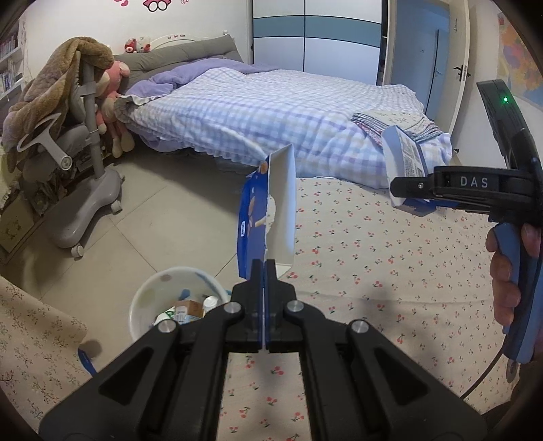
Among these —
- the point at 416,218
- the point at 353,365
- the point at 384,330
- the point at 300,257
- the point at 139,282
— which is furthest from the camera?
the point at 139,282

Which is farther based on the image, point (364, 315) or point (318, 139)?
point (318, 139)

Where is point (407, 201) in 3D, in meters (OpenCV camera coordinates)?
(0.137, -0.012, 0.164)

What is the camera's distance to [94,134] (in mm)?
809

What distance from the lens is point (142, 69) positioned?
3.686 feet

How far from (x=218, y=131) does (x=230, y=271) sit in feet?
1.653

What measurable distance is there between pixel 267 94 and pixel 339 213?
2.030 feet

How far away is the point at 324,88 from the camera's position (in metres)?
0.973

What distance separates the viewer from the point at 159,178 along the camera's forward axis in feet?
3.603

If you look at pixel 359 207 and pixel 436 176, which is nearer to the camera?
pixel 436 176

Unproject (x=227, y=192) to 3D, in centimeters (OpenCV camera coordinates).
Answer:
(-17.1, -10.3, 99.5)

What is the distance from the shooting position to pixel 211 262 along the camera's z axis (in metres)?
0.719

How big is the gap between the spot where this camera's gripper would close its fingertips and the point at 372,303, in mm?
255

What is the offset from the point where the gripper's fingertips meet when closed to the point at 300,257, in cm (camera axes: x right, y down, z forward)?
(6.6, 4.2, 22.4)

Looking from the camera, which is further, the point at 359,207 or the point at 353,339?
the point at 359,207

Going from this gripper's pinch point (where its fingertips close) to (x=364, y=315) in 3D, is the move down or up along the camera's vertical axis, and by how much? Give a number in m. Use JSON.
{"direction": "down", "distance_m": 0.123}

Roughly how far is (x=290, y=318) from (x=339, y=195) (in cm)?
43.5

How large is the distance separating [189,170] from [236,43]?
6.843 feet

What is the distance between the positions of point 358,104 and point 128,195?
4.084 ft

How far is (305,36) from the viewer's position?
1.750m

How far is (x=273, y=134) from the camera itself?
0.620 m

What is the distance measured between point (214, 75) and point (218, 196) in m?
0.869

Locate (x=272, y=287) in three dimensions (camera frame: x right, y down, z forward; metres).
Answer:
(0.004, 0.035, 0.096)

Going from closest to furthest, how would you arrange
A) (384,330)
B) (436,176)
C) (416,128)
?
(436,176) → (384,330) → (416,128)

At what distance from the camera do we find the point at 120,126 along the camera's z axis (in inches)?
43.53

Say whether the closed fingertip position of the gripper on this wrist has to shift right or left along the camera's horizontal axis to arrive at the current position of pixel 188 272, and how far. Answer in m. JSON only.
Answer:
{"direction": "left", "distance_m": 0.136}

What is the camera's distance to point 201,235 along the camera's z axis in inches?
31.56
